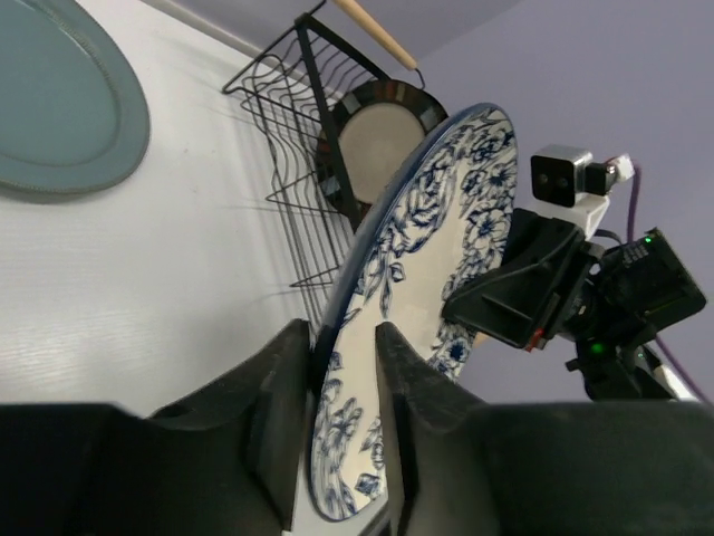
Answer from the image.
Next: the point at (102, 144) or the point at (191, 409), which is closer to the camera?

The point at (191, 409).

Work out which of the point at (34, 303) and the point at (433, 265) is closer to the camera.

The point at (433, 265).

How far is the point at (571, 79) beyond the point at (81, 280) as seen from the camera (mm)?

405 mm.

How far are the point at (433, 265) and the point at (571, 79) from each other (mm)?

702 mm.

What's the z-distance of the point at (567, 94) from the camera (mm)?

763 mm.

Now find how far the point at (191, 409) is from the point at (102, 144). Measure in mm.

414 mm.

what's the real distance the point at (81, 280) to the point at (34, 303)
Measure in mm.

40 mm.

